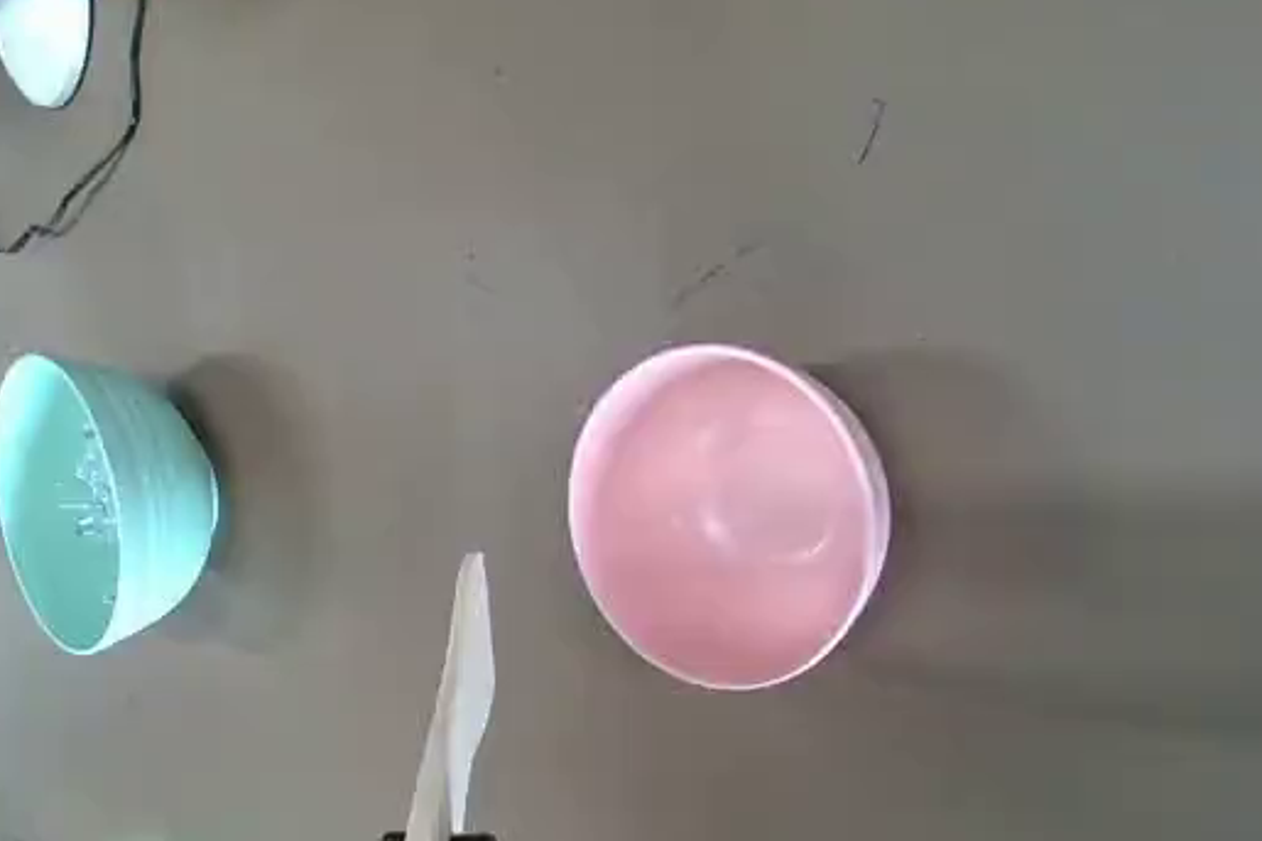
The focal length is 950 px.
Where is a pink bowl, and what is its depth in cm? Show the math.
Position in the image: (731, 513)
Opposite edges: (651, 661), (796, 371)
Apparent span = √((796 - 651)² + (661 - 371)²) = 324 px
Physical span ≈ 11.6 cm
Distance from the camera = focal length × physical span / apparent span = 950 × 11.6 / 324 = 34.0 cm
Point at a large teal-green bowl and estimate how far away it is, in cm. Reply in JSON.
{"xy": [94, 587], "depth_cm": 69.5}
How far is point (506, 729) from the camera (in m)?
0.50
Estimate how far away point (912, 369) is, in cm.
32.5
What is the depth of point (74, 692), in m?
0.90
